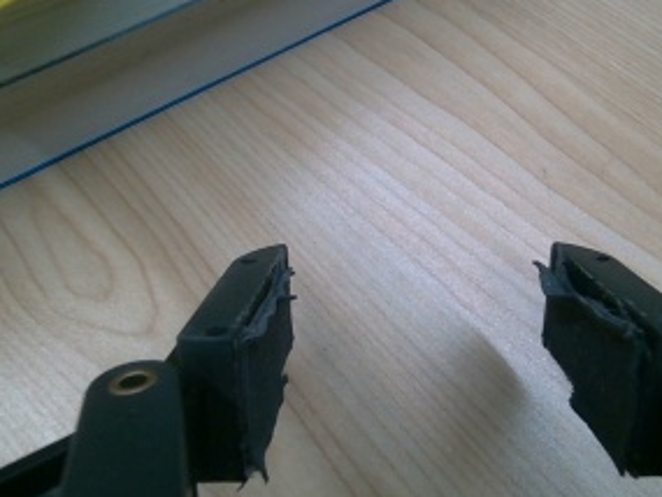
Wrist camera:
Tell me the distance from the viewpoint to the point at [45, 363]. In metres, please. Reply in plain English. The point at [45, 363] lies at roughly 0.112 metres from the camera.
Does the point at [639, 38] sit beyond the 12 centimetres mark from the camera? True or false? True
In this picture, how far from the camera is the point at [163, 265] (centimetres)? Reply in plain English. In camera coordinates, the point at [163, 265] has a depth of 12.2 centimetres.
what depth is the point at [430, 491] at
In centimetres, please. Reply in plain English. The camera sees the point at [430, 491] at a depth of 10.2 centimetres.
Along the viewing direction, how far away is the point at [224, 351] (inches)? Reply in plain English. The estimated depth of the point at [224, 351] from the camera is 2.6 inches.
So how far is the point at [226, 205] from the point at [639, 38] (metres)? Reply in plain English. The vector from the point at [226, 205] to the point at [639, 38] has a length of 0.151 metres.
